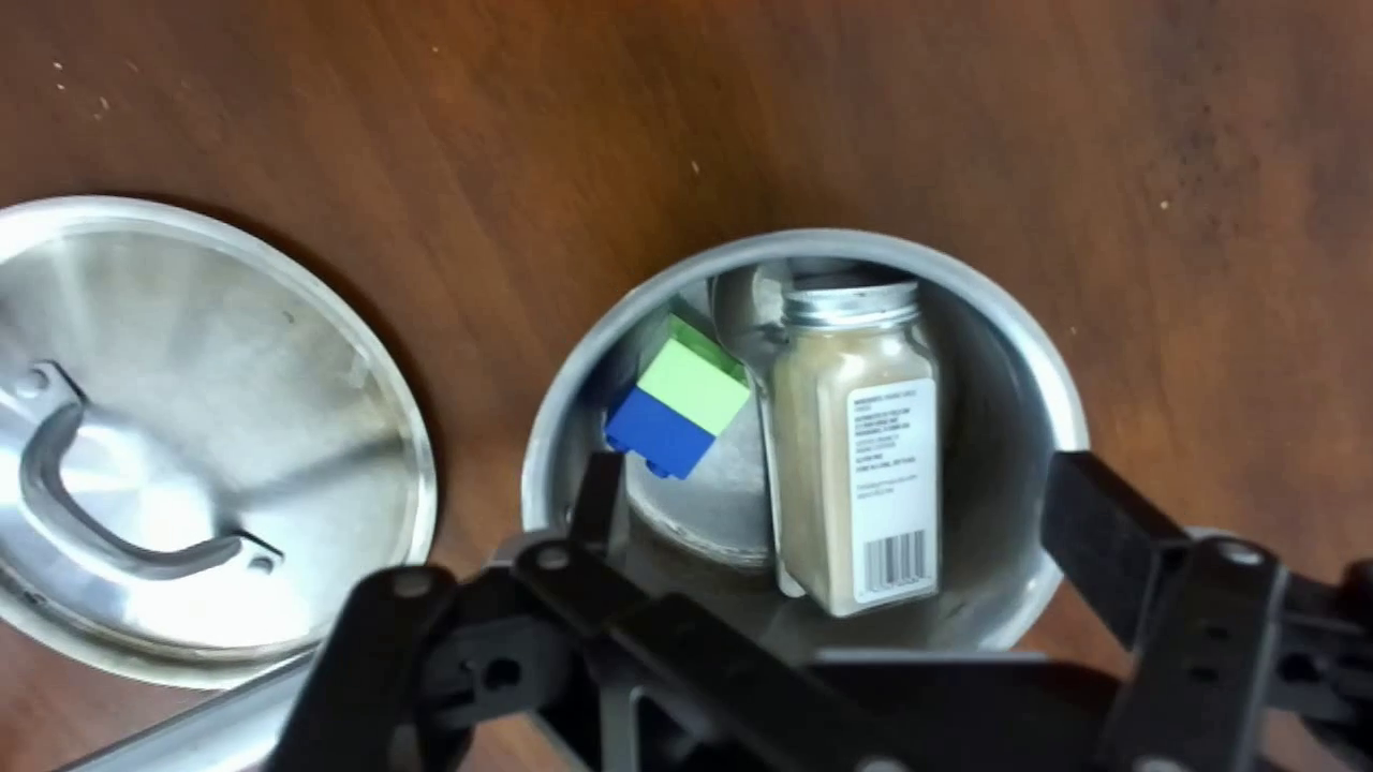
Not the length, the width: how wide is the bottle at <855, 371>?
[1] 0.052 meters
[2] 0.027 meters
[1] 0.052 meters
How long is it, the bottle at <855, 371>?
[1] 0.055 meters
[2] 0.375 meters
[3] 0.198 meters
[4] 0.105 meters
[4] 0.105 meters
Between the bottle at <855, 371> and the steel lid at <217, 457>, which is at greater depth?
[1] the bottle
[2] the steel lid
[2] the steel lid
